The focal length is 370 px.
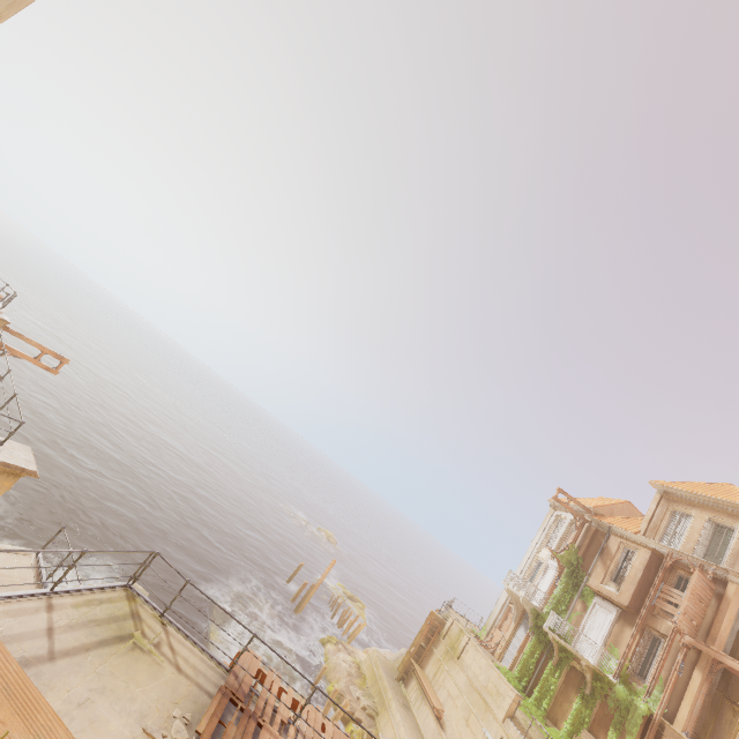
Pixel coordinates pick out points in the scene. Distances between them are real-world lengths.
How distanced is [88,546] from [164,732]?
22205mm

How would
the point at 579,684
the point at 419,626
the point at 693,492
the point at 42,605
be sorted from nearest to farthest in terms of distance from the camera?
the point at 42,605 < the point at 579,684 < the point at 693,492 < the point at 419,626

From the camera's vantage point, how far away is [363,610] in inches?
1722

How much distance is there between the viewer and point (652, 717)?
742 inches

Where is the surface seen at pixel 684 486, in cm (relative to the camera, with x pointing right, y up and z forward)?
(2076, -773, 2438)

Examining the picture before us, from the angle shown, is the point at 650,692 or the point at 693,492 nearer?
the point at 650,692

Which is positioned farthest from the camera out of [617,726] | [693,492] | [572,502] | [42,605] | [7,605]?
[572,502]

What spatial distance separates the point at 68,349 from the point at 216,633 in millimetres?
68467

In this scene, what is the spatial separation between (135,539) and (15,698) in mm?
33191

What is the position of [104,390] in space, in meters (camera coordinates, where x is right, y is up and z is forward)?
(-42.61, -3.43, 59.41)

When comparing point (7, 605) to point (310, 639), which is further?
point (310, 639)

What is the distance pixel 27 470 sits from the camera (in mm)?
9820

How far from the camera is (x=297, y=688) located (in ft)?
75.3

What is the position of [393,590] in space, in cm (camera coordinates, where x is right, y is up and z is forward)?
(462, -4320, 7219)

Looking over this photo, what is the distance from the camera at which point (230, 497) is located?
54.0 m

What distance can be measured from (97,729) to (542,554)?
32.5 m

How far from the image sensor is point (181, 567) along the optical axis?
28406 mm

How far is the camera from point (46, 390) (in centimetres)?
4228

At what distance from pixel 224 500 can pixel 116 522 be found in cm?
2378

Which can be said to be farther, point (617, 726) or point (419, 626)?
point (419, 626)

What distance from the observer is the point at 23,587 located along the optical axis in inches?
392

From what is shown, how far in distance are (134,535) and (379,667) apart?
20.5 m

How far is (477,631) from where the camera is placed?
109 ft
